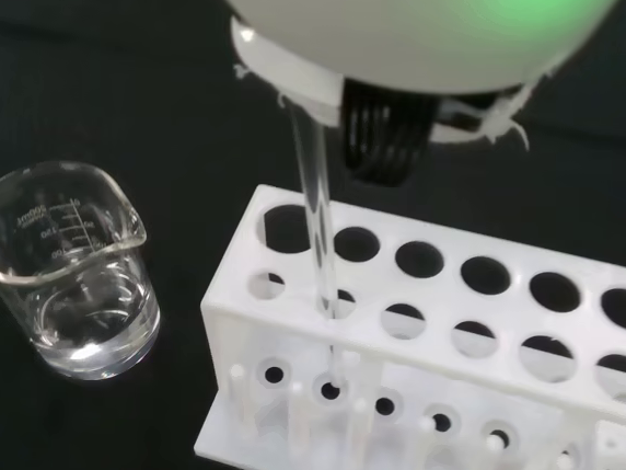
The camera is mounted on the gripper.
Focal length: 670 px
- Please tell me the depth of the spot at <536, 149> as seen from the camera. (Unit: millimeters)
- 458 mm
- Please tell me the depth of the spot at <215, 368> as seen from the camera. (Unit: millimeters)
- 355 mm
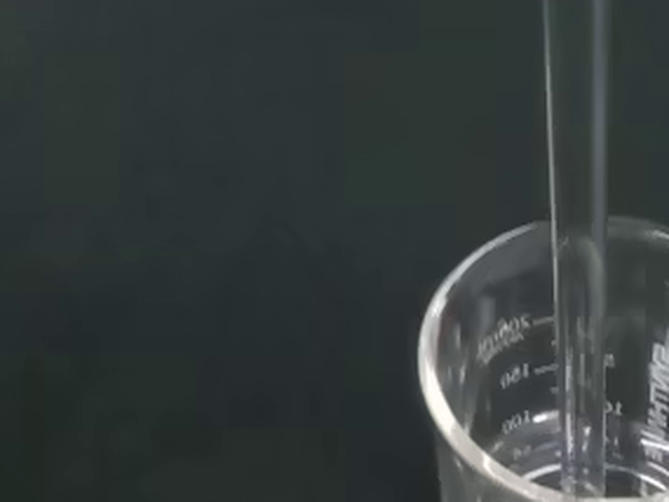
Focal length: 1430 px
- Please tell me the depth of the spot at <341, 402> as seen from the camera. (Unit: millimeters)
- 381 mm
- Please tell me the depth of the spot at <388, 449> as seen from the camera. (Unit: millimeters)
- 370 mm
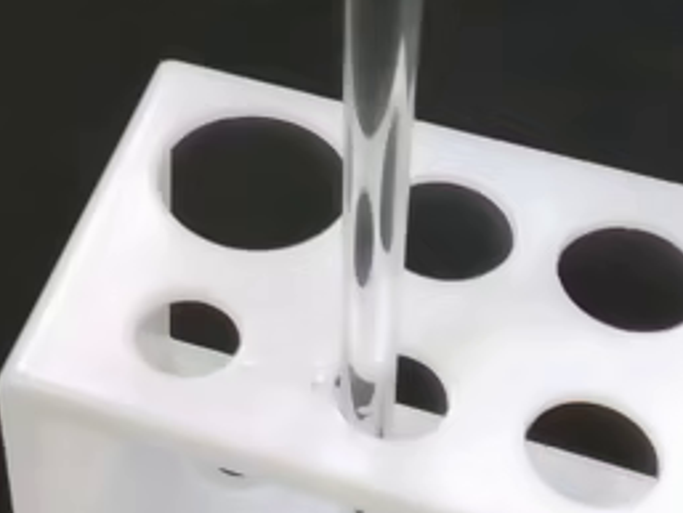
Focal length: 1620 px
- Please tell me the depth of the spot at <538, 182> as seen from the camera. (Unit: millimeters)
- 262 mm
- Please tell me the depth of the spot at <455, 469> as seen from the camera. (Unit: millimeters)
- 225 mm
